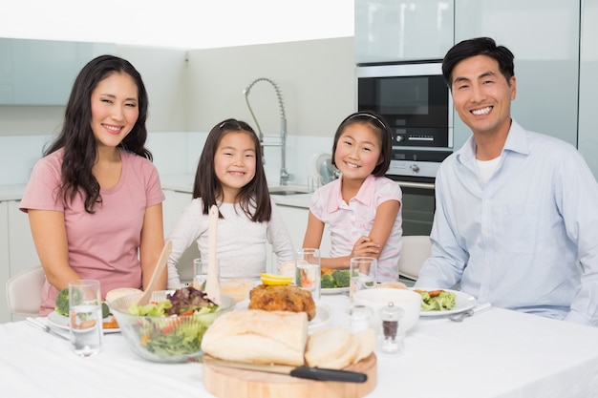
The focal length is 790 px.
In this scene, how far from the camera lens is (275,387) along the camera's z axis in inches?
50.3

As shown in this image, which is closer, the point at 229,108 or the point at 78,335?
the point at 78,335

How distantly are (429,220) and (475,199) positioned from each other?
1.18 meters

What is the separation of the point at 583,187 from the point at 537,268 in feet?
0.90

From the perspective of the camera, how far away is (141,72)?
17.6ft

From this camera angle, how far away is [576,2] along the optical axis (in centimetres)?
304

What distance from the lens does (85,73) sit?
2.41 meters

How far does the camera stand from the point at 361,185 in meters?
2.84

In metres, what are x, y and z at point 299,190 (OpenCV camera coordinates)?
(0.00, -0.05, 4.70)

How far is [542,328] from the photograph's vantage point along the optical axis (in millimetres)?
1788

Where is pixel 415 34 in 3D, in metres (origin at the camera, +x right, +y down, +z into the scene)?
(0.54, -0.76, 3.65)

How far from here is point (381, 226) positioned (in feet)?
8.86

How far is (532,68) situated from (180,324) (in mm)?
2228

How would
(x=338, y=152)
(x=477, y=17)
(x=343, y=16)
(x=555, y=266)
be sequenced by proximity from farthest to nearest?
(x=343, y=16)
(x=477, y=17)
(x=338, y=152)
(x=555, y=266)

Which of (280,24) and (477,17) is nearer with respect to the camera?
(477,17)

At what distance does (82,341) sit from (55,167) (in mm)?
942

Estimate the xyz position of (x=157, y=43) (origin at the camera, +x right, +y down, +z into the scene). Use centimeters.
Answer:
(-99, -109, 552)

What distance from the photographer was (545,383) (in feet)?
4.80

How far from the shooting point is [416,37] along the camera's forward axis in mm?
3645

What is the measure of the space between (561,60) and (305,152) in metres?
1.97

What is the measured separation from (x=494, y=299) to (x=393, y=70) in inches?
64.9

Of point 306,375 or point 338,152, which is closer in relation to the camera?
point 306,375

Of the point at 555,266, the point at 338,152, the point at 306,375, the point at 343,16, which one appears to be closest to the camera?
the point at 306,375
